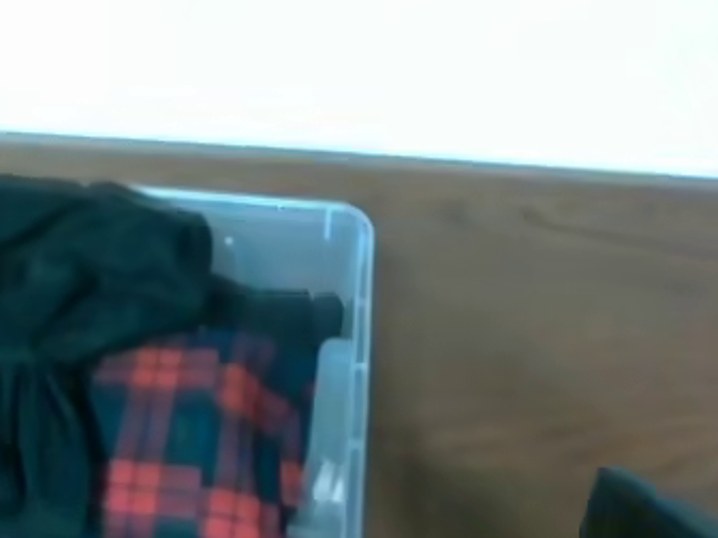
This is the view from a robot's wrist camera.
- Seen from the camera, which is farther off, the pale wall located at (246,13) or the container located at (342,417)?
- Between the pale wall located at (246,13) and the container located at (342,417), the object deeper in the scene is the pale wall.
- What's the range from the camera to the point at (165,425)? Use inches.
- Looking through the camera, the point at (165,425) is about 15.5in away.
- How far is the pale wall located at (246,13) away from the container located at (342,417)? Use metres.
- The vector from the pale wall located at (246,13) to the container located at (342,417) has a length of 0.397m.
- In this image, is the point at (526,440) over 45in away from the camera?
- No.
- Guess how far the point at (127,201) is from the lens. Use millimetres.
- The camera is separated from the point at (127,201) by 463mm.
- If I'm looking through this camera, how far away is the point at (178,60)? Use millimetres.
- Seen from the camera, the point at (178,60) lies at a depth of 661mm.
